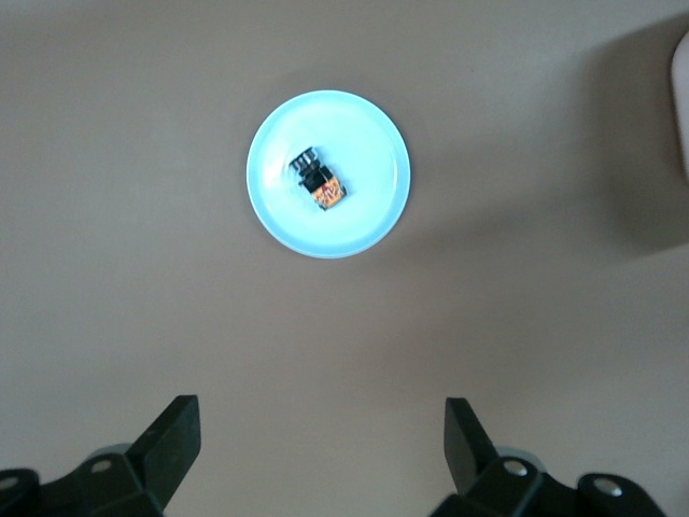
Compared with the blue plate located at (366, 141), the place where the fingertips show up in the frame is lower.
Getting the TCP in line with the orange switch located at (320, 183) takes 1 inch to the left and 5 inches up.
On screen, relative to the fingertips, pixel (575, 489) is lower.
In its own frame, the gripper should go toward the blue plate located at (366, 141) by 1 inch to the right and 7 inches up.
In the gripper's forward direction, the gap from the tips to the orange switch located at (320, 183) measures 12 inches.
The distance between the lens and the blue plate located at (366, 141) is 19 inches.
